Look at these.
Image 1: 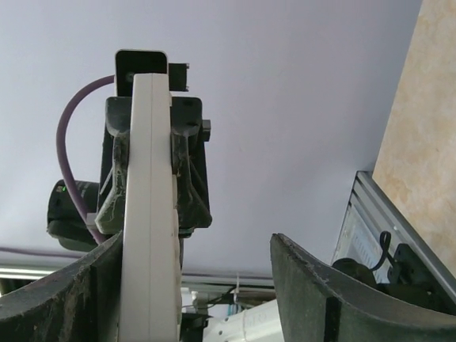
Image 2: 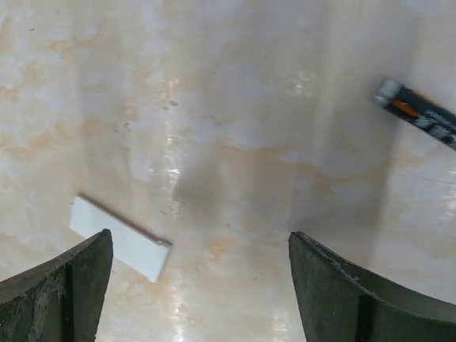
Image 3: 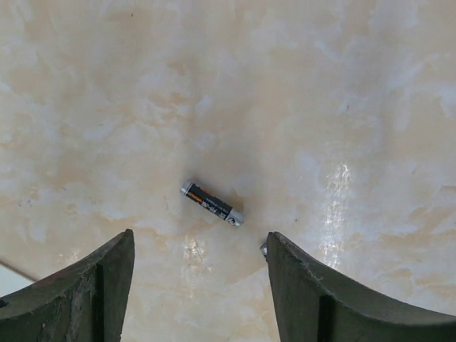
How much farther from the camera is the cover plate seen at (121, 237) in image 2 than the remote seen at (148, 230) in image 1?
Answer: 2.4 in.
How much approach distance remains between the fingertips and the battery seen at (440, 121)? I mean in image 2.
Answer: 0.3 in.
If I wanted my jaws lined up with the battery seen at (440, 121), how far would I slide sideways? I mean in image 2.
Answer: Right by 3.1 in.
